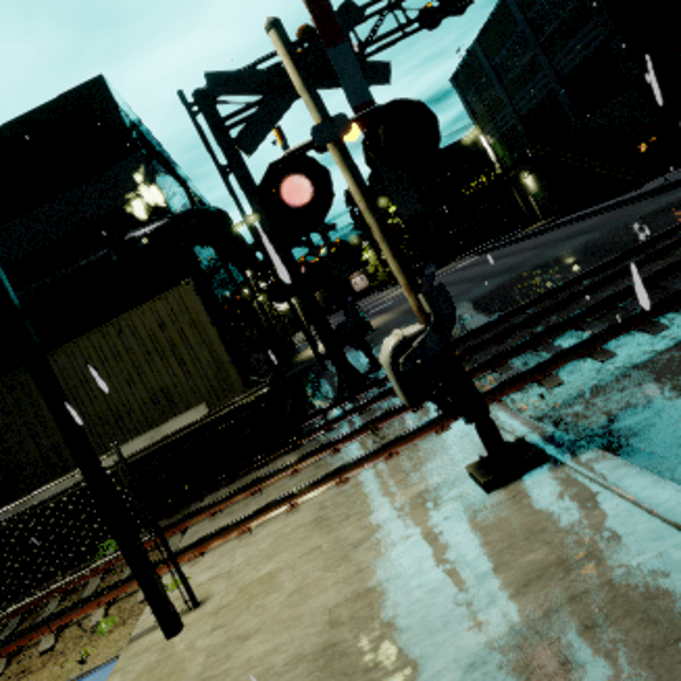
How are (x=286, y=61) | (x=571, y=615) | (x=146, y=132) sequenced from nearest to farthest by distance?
(x=571, y=615) → (x=286, y=61) → (x=146, y=132)

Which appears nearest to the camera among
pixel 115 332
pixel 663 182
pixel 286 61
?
pixel 286 61

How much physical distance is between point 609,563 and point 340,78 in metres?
4.99

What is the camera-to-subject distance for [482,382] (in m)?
11.7

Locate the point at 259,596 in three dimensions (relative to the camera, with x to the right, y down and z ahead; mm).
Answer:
(-872, 2618, 7047)

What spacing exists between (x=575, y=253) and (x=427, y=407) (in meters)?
15.9

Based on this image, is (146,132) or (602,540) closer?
(602,540)

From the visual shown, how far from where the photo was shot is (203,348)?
45.0ft

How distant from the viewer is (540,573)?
4.87 meters

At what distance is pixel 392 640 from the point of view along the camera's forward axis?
16.3ft

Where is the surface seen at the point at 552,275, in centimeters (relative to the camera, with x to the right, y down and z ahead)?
(681, -220, 2206)

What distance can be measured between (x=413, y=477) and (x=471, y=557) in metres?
2.68

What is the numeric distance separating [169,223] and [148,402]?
17.8 ft

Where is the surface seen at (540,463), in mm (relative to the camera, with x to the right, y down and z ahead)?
(1904, 1157, 6684)

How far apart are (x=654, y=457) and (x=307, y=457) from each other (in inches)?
260

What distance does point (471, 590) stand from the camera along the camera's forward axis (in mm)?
5108

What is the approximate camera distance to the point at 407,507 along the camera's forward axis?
7.43 m

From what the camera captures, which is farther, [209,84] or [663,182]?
[663,182]

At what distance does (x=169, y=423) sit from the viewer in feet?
44.8

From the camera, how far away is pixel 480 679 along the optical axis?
410 cm

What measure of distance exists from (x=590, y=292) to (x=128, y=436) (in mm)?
10154

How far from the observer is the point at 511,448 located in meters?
6.96

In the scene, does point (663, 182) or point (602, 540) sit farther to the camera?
point (663, 182)
